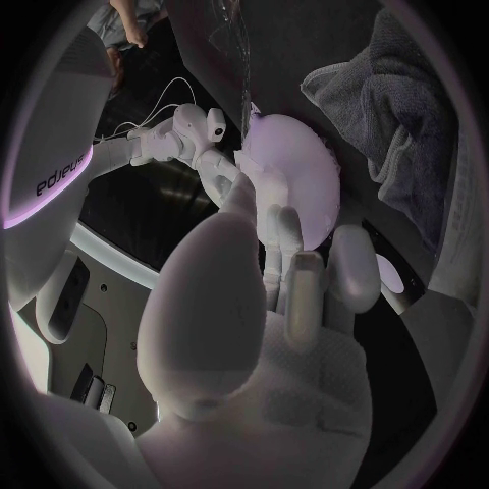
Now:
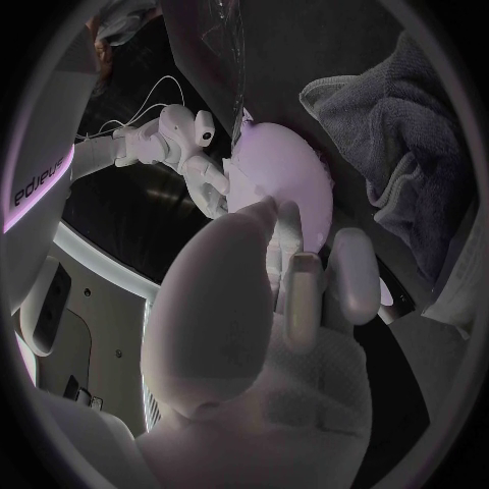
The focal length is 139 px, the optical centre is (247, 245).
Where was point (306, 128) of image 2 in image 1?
[310, 117]
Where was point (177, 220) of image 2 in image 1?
[191, 217]
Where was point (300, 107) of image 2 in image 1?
[302, 97]
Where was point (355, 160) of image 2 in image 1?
[352, 138]
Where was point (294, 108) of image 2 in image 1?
[298, 99]
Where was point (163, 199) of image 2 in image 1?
[177, 197]
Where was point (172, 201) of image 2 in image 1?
[186, 199]
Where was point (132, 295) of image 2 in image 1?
[147, 290]
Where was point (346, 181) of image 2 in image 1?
[351, 165]
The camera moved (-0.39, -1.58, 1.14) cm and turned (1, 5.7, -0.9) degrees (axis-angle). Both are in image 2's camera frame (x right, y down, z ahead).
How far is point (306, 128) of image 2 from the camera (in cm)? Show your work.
Same point in image 1: (310, 117)
Lens distortion: too large to triangulate
Depth by eye ~ 16.1 cm
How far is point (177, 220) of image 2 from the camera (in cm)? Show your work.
Same point in image 1: (191, 217)
Lens distortion: too large to triangulate
Depth by eye ~ 115.2 cm
